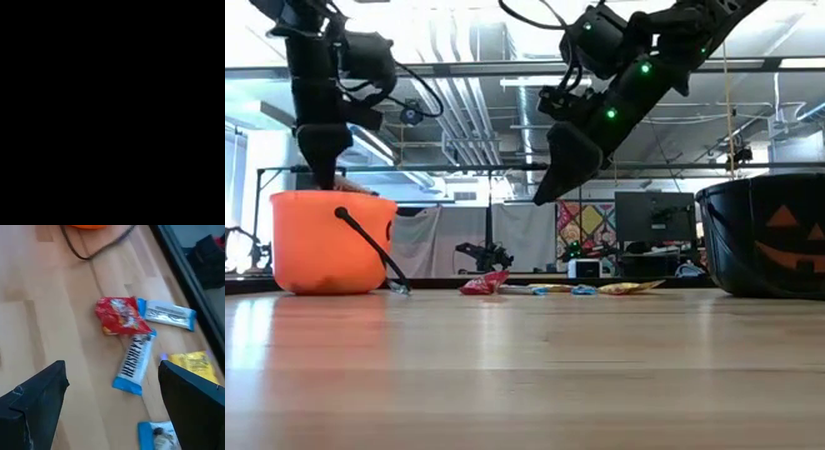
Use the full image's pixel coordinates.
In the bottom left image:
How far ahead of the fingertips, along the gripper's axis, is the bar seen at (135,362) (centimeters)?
around 11.9 cm
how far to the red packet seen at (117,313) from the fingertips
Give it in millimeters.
around 150 mm
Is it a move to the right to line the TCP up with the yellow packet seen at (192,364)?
yes
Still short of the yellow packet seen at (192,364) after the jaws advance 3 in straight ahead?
yes
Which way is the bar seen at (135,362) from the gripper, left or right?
right
